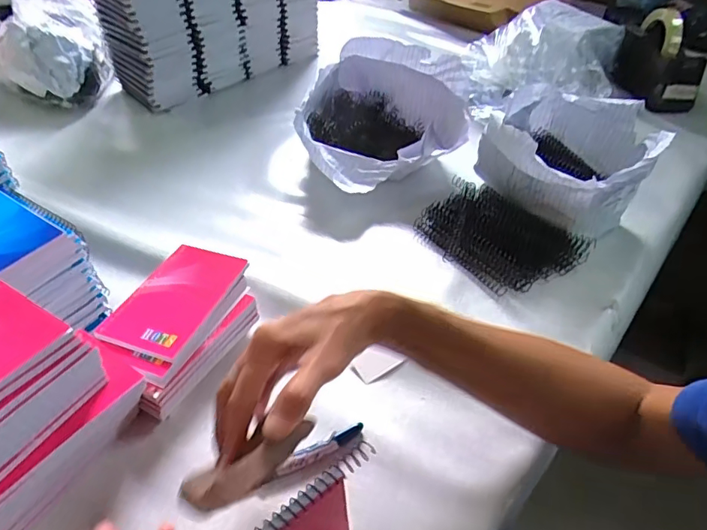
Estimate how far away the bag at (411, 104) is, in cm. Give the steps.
Opposite edges: (293, 119), (469, 119)
Actual size: about 24.5 cm
Apparent size = 469 - 293 = 176 px
Focal length: about 500 px
Distance from the camera = focal length * actual size / apparent size = 500 * 24.5 / 176 = 69.6 cm
